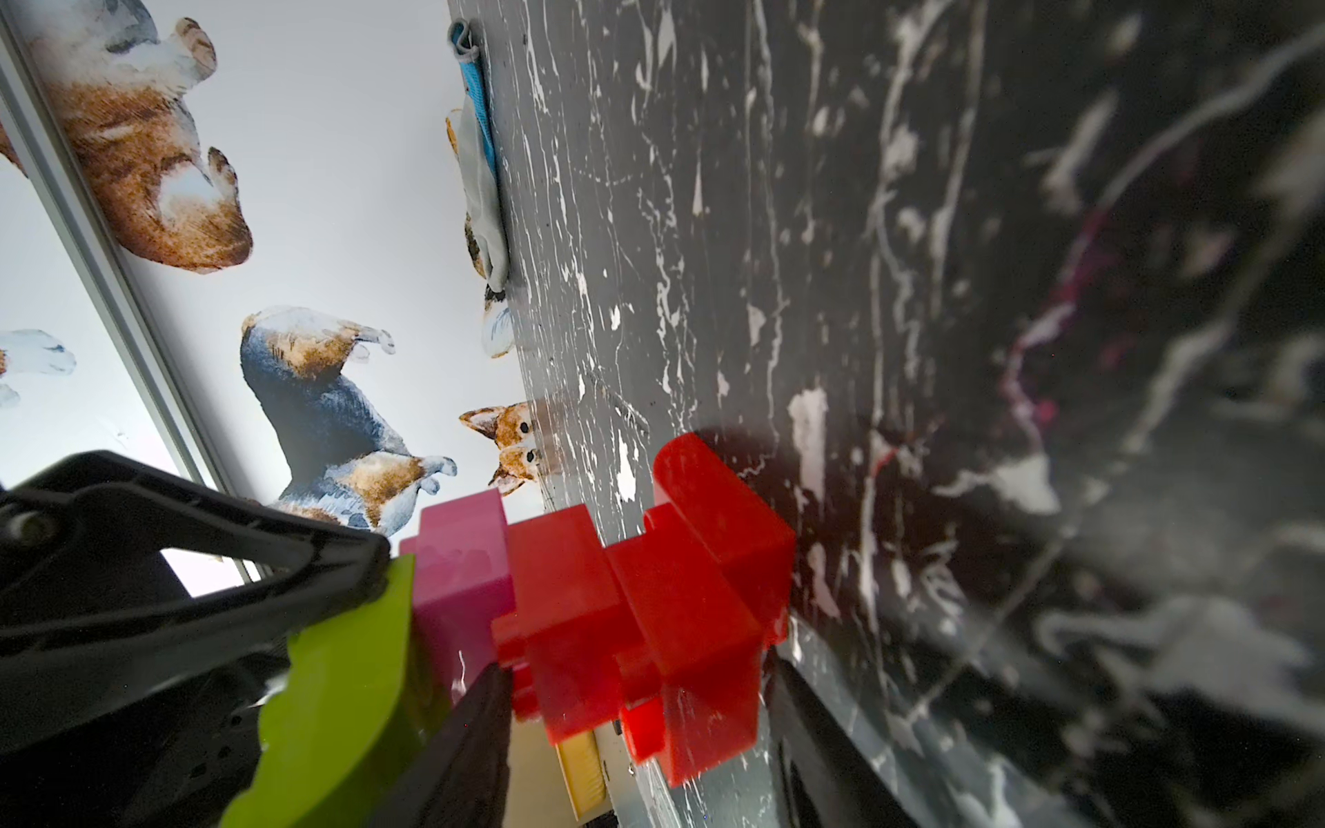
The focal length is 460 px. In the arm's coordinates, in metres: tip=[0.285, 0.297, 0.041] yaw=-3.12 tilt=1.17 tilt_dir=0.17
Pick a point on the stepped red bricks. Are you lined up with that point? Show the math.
Stepped red bricks: at (667, 617)
Spot straight below the gripper: (648, 685)
Gap right in the picture ≈ 0.000 m
Gap up in the picture ≈ 0.019 m
Picture right, in the arm's axes = (cos(yaw), sin(yaw)) = (cos(-3.12), sin(-3.12)) = (-1.000, -0.022)
Picture up, in the arm's axes = (-sin(yaw), cos(yaw)) = (0.022, -1.000)
Move = gap right × picture right + gap up × picture up = 0.000 × (-1.000, -0.022) + 0.019 × (0.022, -1.000) = (0.000, -0.019) m
New position = tip + move = (0.285, 0.297) + (0.000, -0.019) = (0.285, 0.278) m
Distance to move = √(0.000² + (-0.019)²) = 0.019 m
Lined up (within 0.02 m)? 0.019 < 0.02, so yes
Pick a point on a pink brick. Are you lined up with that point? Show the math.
Pink brick: at (462, 575)
Spot straight below the gripper: (648, 685)
Gap right in the picture ≈ -0.027 m
Gap up in the picture ≈ 0.016 m
Picture right, in the arm's axes = (cos(yaw), sin(yaw)) = (cos(-3.12), sin(-3.12)) = (-1.000, -0.022)
Picture up, in the arm's axes = (-sin(yaw), cos(yaw)) = (0.022, -1.000)
Move = gap right × picture right + gap up × picture up = -0.027 × (-1.000, -0.022) + 0.016 × (0.022, -1.000) = (0.027, -0.015) m
New position = tip + move = (0.285, 0.297) + (0.027, -0.015) = (0.312, 0.282) m
Distance to move = √(0.027² + (-0.015)²) = 0.031 m
Lined up (within 0.02 m)? 0.031 ≥ 0.02, so no
